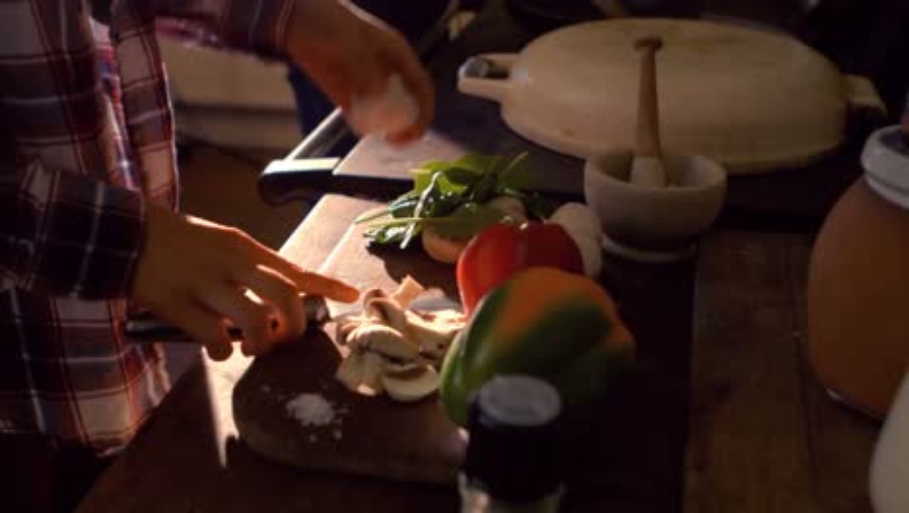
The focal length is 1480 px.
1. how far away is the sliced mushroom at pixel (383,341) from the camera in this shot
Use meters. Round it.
Close to 0.95 m.
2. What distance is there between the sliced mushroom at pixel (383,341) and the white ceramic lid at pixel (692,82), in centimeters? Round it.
My estimate is 49 cm.
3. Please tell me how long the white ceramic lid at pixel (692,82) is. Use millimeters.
close to 375 mm
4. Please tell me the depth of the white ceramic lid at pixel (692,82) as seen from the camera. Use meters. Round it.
I'd say 1.31 m.
